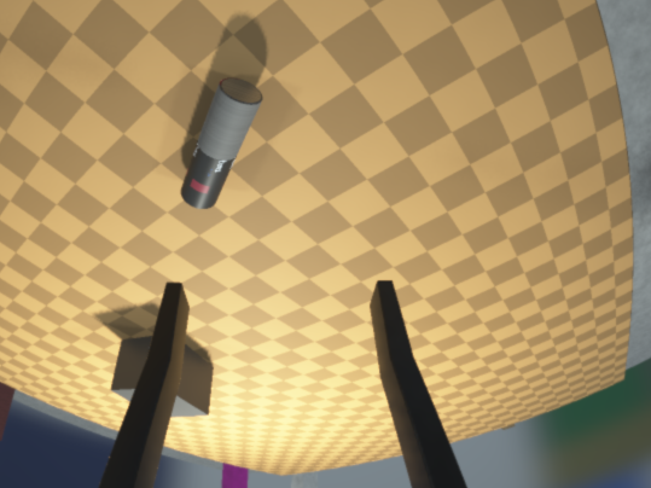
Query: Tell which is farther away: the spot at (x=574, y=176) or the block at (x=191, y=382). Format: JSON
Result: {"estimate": "block at (x=191, y=382)"}
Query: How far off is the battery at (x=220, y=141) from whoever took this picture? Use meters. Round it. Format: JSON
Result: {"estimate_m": 0.18}
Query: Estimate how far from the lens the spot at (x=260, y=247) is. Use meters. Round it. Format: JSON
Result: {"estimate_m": 0.27}
